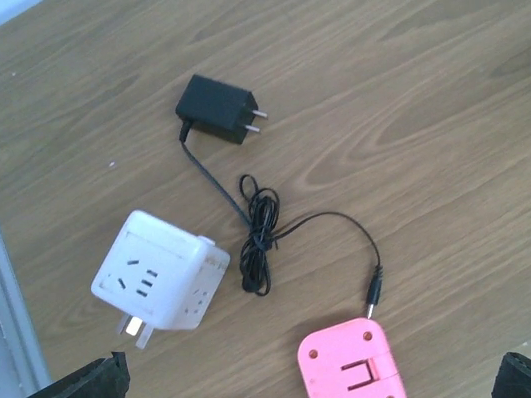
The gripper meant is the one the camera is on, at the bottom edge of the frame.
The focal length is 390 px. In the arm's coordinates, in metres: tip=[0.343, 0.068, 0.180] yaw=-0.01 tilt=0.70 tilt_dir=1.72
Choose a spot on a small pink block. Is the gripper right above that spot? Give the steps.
Small pink block: at (352, 380)
Spot straight below the gripper: (342, 353)
Offset right in the picture ≈ 0.006 m
Offset up in the picture ≈ -0.016 m
Picture right, in the arm's axes = (cos(yaw), sin(yaw)) = (cos(-0.01), sin(-0.01)) = (1.000, -0.010)
Picture up, in the arm's axes = (-sin(yaw), cos(yaw)) = (0.010, 1.000)
Move = offset right × picture right + offset up × picture up = 0.006 × (1.000, -0.010) + (-0.016) × (0.010, 1.000) = (0.006, -0.016) m
New position = tip + move = (0.343, 0.068) + (0.006, -0.016) = (0.349, 0.052) m
Length of the move = √(0.006² + (-0.016)²) = 0.017 m
Lined up (within 0.02 m)? 0.017 < 0.02, so yes
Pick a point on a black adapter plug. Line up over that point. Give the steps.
Black adapter plug: at (217, 108)
Spot straight below the gripper: (342, 353)
Offset right in the picture ≈ -0.083 m
Offset up in the picture ≈ 0.170 m
Picture right, in the arm's axes = (cos(yaw), sin(yaw)) = (cos(-0.01), sin(-0.01)) = (1.000, -0.010)
Picture up, in the arm's axes = (-sin(yaw), cos(yaw)) = (0.010, 1.000)
Move = offset right × picture right + offset up × picture up = -0.083 × (1.000, -0.010) + 0.170 × (0.010, 1.000) = (-0.081, 0.171) m
New position = tip + move = (0.343, 0.068) + (-0.081, 0.171) = (0.262, 0.239) m
Length of the move = √((-0.081)² + 0.171²) = 0.189 m
Lined up to begin with (within 0.02 m)? 0.189 ≥ 0.02, so no
